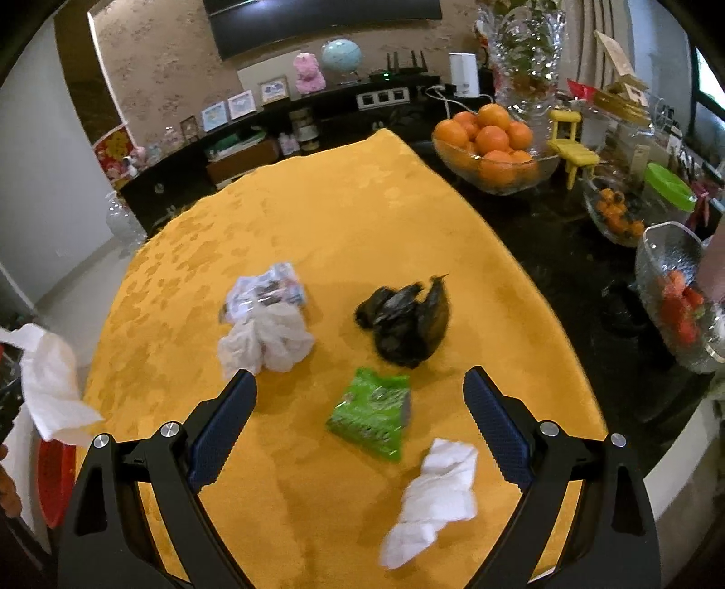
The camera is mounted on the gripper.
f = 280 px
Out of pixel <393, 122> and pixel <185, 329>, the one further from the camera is pixel <393, 122>.
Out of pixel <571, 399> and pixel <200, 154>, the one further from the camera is pixel <200, 154>.
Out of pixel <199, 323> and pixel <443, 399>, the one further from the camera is pixel <199, 323>.
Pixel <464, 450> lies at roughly 148 millimeters from the camera.
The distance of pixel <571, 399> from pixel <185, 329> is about 365 millimeters.
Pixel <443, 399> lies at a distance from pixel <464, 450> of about 39 millimeters.
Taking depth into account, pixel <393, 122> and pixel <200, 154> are 920 millimeters apart.
